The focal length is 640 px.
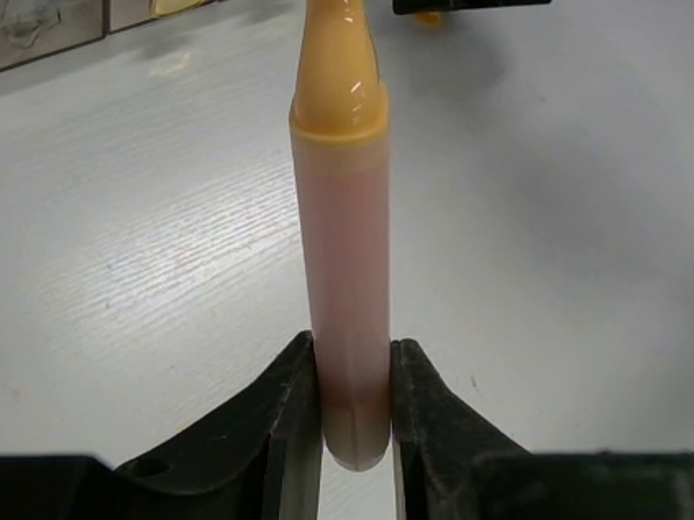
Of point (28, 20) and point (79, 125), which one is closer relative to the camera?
point (28, 20)

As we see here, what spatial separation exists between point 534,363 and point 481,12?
0.937 ft

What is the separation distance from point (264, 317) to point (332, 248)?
27.5 cm

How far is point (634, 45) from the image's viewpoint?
1.865 feet

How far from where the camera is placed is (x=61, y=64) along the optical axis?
37.8 centimetres

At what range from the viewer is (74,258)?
1.121 ft

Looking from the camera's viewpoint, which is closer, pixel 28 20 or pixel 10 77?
pixel 28 20

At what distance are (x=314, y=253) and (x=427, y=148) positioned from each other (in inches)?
14.28

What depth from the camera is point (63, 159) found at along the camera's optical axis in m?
0.358

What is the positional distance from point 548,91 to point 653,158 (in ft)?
0.356

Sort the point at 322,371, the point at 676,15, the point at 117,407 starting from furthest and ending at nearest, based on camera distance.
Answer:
the point at 676,15
the point at 117,407
the point at 322,371

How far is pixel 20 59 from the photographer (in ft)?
1.192

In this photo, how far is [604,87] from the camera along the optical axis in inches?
21.04

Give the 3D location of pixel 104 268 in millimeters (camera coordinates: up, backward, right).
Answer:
(-5, -345, -127)

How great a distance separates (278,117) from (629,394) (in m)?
0.303

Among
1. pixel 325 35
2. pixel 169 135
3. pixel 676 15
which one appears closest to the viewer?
pixel 325 35

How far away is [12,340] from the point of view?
1.043ft

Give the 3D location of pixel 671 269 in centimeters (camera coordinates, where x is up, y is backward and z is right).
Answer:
(-0.8, -48.7, 25.5)

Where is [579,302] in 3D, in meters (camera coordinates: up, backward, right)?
(-0.030, -0.445, 0.165)

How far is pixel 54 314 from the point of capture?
1.078 ft

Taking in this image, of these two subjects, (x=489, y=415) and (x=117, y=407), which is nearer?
(x=117, y=407)

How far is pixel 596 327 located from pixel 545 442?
0.315ft

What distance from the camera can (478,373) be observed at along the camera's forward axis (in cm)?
39.8
